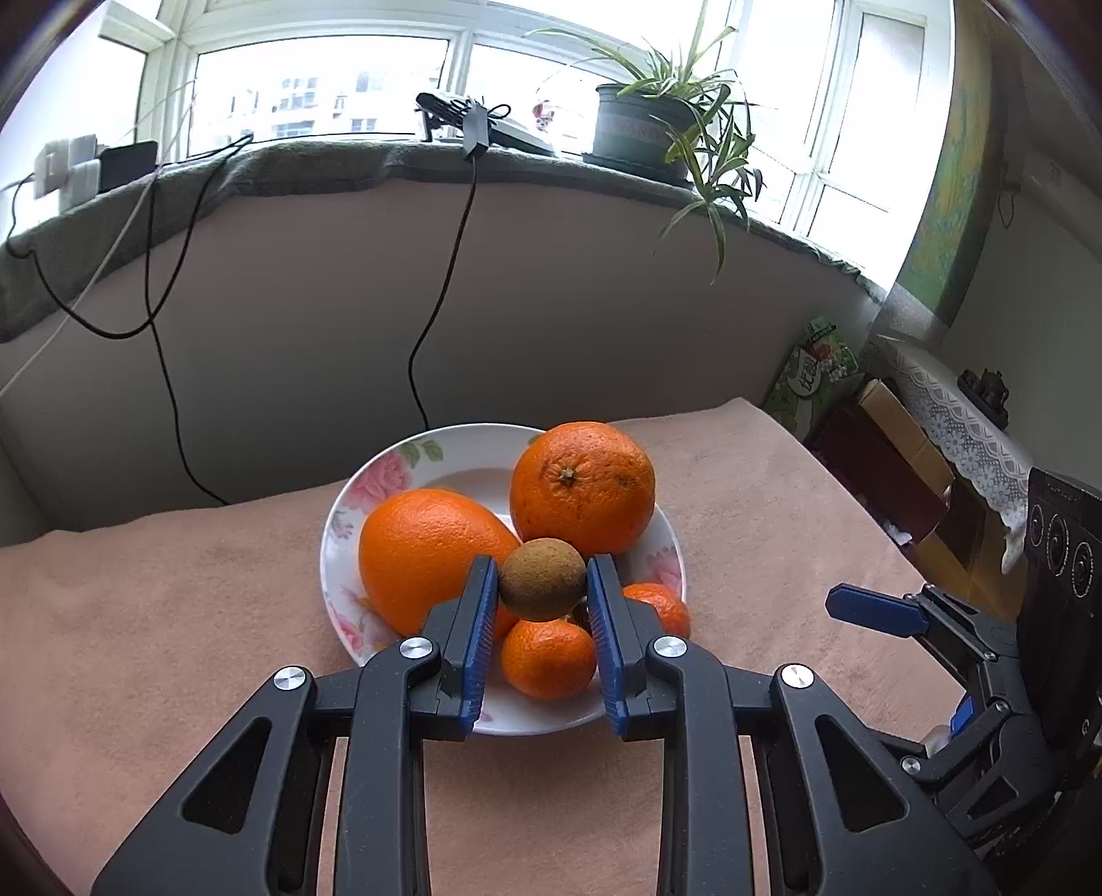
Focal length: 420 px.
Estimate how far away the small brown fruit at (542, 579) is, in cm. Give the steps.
Physical size ≈ 2.4 cm
Opposite edges: (542, 538), (542, 621)
Size in the image = 621 − 538 = 83 px
Depth = focal length × physical size / size in the image = 420 × 2.4 / 83 = 12.1 cm
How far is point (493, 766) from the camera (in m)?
0.143
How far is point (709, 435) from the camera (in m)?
0.360
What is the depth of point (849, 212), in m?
1.272
